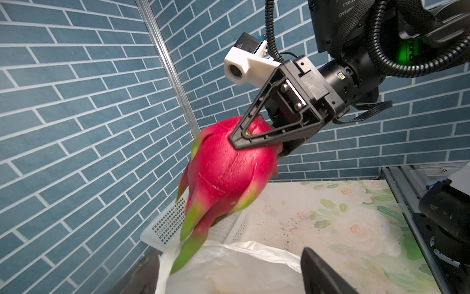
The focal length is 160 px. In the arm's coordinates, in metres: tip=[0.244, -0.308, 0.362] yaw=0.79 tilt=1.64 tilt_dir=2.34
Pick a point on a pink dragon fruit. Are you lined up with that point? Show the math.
Pink dragon fruit: at (229, 165)
Spot straight below the gripper: below the image
Gap right in the image ≈ 0.010 m
Gap up in the image ≈ 0.058 m
Image right, in the arm's axes = (cos(yaw), sin(yaw)) = (cos(0.79), sin(0.79)) = (0.704, 0.710)
Image up, in the arm's axes = (-sin(yaw), cos(yaw)) = (-0.710, 0.704)
Move = gap right × image right + gap up × image up = 0.010 × (0.704, 0.710) + 0.058 × (-0.710, 0.704) = (-0.034, 0.048) m
Target = tip + move = (0.244, -0.308) + (-0.034, 0.048) = (0.210, -0.260) m
Distance to move = √((-0.034)² + 0.048²) = 0.059 m
Lined up (within 0.02 m)? 0.059 ≥ 0.02, so no
